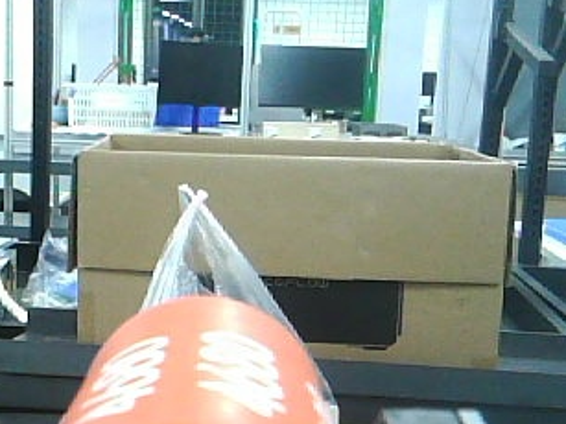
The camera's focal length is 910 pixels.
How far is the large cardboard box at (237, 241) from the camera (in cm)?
95.4
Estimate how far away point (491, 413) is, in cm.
93.9
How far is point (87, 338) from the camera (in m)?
0.980
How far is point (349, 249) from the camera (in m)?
0.949
